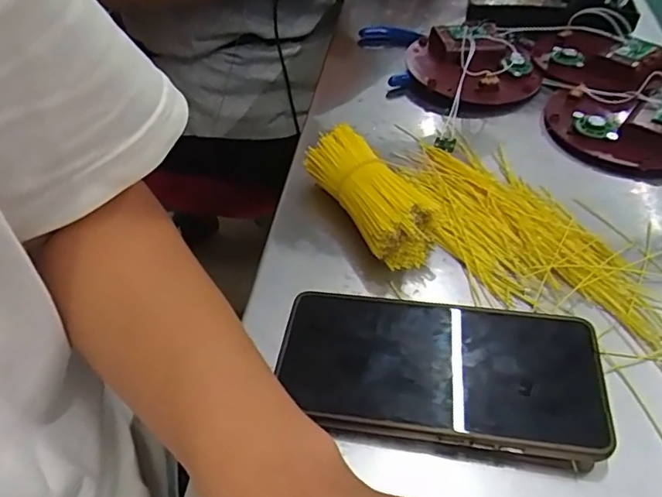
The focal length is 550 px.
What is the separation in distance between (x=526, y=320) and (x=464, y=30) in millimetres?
298

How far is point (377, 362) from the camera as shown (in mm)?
286

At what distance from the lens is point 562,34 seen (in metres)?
0.513

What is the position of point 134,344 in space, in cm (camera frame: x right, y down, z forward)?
(-9.5, 4.6, 26.4)

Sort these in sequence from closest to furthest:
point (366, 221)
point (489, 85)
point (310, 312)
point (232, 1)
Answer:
point (310, 312), point (366, 221), point (489, 85), point (232, 1)

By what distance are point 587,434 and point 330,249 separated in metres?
0.198

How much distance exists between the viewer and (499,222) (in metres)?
0.357

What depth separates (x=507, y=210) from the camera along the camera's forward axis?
36.3cm

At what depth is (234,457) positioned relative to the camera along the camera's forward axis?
215mm

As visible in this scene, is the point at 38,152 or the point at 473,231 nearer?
the point at 38,152

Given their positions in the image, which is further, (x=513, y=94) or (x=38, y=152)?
(x=513, y=94)

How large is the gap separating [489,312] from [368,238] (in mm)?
86

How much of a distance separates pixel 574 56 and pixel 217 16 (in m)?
0.388

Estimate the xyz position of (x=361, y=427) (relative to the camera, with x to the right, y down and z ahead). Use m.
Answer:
(0.015, 0.087, 0.265)

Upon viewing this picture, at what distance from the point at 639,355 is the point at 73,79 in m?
0.315

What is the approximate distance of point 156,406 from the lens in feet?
0.823

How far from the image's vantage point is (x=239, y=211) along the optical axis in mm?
872

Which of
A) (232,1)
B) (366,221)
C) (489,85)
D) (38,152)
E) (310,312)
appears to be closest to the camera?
(38,152)

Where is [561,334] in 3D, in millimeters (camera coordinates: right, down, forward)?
(121, 45, 286)

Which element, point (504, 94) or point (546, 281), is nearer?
point (546, 281)

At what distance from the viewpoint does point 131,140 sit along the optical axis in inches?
10.76

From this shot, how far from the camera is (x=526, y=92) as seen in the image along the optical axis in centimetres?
46.3

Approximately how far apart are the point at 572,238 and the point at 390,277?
116mm
